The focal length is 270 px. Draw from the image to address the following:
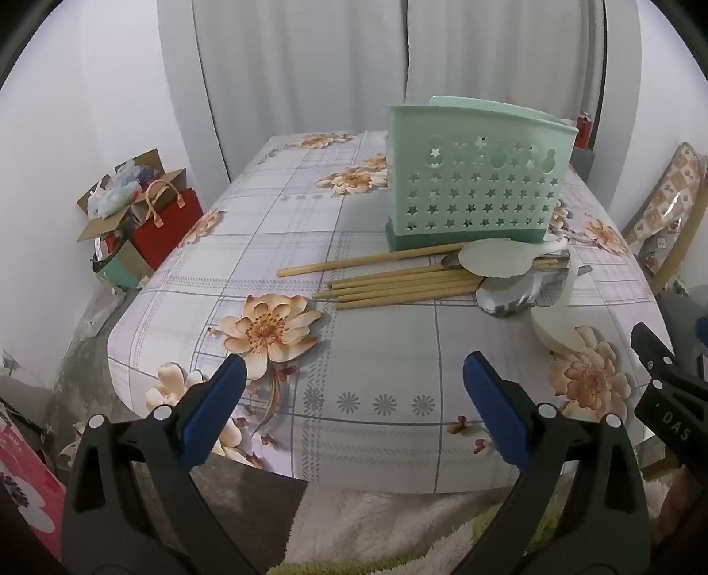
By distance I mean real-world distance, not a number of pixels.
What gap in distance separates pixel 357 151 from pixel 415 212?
30.6 centimetres

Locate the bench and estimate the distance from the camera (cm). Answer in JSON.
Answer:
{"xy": [375, 366], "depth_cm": 18.5}

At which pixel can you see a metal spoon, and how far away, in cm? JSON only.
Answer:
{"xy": [509, 296], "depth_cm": 21.8}

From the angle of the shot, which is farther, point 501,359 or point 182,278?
point 182,278

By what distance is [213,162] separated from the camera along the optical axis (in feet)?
3.860

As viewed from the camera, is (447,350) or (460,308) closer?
(447,350)

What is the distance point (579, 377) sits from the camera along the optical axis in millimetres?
152

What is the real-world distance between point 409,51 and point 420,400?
4.210ft

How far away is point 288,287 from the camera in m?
0.245

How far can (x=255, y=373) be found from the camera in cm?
18.6

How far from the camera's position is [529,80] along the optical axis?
2.893ft

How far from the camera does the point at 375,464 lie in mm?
144

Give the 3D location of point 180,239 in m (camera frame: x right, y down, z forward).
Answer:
(-0.797, -0.184, 1.039)

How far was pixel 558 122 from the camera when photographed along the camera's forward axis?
17.9cm

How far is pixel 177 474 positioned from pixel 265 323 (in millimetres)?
180

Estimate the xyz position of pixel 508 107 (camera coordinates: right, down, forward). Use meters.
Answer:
(0.150, -0.171, 0.196)

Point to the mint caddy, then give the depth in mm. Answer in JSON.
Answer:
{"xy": [478, 185], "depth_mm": 213}

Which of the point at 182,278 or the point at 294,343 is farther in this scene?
the point at 182,278

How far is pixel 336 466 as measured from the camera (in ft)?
0.482

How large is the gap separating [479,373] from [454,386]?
8.6 centimetres
